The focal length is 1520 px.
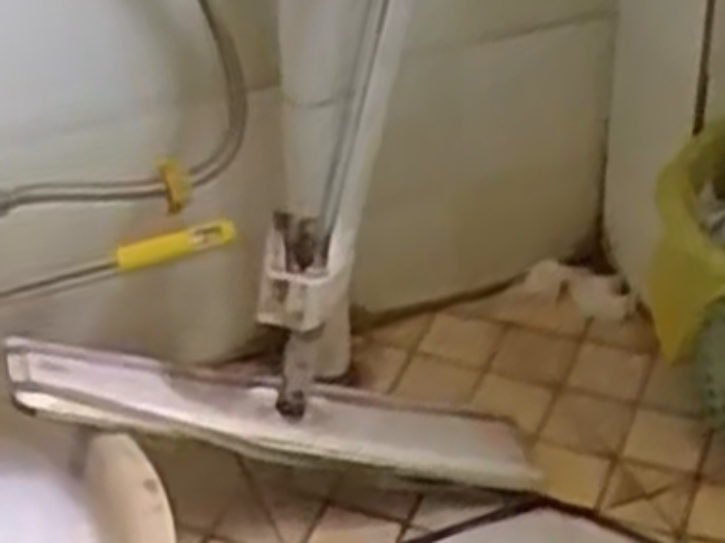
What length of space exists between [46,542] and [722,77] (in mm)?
745

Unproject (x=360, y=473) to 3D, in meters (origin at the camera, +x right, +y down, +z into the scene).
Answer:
(-0.001, 0.164, 1.236)

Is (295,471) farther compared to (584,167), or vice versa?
(584,167)

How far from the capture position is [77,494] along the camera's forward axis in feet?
3.734

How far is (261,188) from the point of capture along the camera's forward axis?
4.092 feet

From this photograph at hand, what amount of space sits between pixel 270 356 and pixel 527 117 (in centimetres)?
33.5

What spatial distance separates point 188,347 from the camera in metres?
1.380

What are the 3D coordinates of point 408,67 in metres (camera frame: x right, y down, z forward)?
(0.037, -0.164, 1.232)

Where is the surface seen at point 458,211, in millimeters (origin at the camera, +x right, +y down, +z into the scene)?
(91, -57, 1444)

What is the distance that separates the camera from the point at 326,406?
4.079 ft

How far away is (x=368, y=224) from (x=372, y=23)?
0.855ft

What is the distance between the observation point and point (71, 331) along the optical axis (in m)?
1.297

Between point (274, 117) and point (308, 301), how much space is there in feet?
0.642

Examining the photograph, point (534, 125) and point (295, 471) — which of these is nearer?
point (295, 471)

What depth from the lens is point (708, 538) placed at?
124.2cm

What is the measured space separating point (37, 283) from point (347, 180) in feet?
0.862

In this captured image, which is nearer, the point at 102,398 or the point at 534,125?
the point at 102,398

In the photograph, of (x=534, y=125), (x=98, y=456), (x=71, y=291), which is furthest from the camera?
(x=534, y=125)

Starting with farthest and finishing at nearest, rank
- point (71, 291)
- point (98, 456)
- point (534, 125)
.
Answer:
point (534, 125) → point (71, 291) → point (98, 456)

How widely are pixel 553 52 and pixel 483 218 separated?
7.63 inches

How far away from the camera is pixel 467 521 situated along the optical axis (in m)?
1.255

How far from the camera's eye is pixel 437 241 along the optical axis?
146.5 centimetres

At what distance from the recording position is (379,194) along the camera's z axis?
1365 mm
